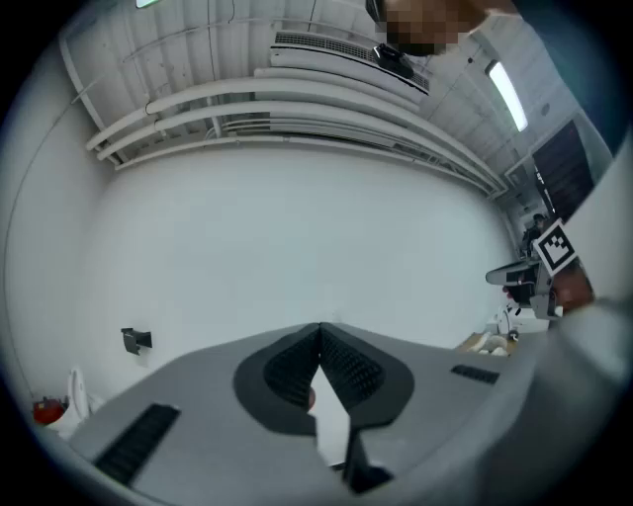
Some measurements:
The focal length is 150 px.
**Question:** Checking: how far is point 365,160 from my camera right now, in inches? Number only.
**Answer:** 46.3

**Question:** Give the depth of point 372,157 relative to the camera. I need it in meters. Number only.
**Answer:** 1.218

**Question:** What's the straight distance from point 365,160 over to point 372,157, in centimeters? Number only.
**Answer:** 11.9

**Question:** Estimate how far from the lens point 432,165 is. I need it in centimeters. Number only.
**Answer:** 128.1

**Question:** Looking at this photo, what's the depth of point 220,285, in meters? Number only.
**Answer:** 0.662

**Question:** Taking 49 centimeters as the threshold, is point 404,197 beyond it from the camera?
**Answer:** yep

